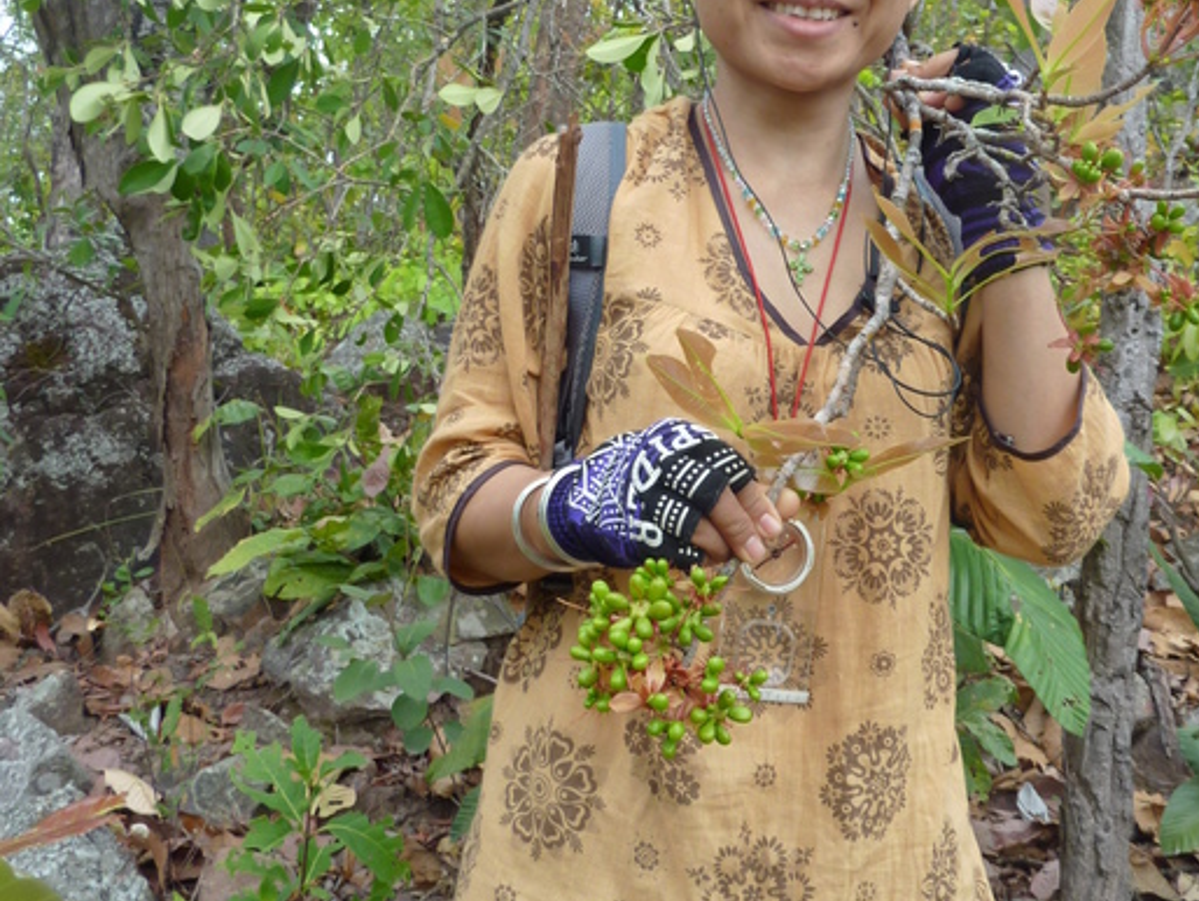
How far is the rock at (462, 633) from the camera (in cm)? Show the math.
Opposite edges: (384, 611), (509, 638)
Physical size ≈ 33.3 cm
Size in pixels = √((509 − 384)² + (638 − 611)²) = 128 px
Focal length ≈ 1280 px
Distance = focal length × physical size ÷ size in pixels = 1280 × 33.3 ÷ 128 = 333.0 cm
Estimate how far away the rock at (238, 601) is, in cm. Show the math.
Opposite edges: (243, 567), (243, 633)
Physical size ≈ 20.6 cm
Size in pixels = 633 − 567 = 66 px
Distance = focal length × physical size ÷ size in pixels = 1280 × 20.6 ÷ 66 = 399.5 cm
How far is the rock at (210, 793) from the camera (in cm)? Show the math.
Opposite edges: (177, 805), (254, 805)
Physical size ≈ 18.4 cm
Size in pixels = 254 − 177 = 77 px
Distance = focal length × physical size ÷ size in pixels = 1280 × 18.4 ÷ 77 = 305.9 cm
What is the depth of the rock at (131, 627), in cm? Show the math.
Opposite edges: (102, 656), (167, 615)
Physical size ≈ 24.5 cm
Size in pixels = √((167 − 102)² + (656 − 615)²) = 77 px
Distance = focal length × physical size ÷ size in pixels = 1280 × 24.5 ÷ 77 = 407.3 cm
